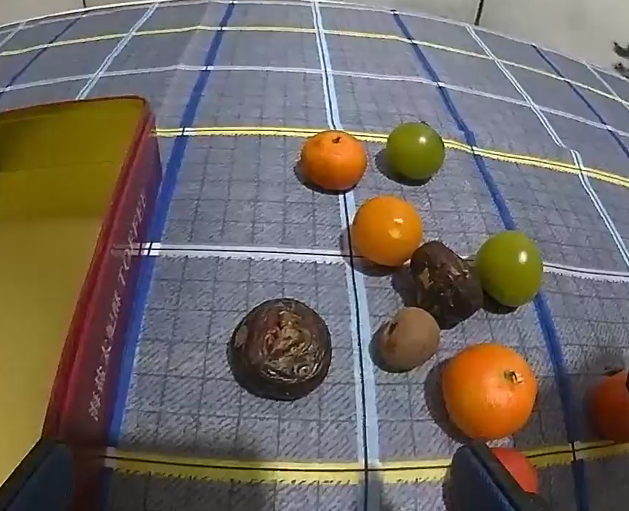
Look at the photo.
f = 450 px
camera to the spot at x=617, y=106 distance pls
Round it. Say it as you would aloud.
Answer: forty-six centimetres
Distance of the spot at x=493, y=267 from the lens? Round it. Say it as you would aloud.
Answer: twenty centimetres
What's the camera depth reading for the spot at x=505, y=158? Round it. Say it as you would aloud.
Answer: thirty-one centimetres
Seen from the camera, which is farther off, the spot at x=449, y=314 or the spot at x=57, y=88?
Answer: the spot at x=57, y=88
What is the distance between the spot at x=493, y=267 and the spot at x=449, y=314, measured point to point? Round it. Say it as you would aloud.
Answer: three centimetres
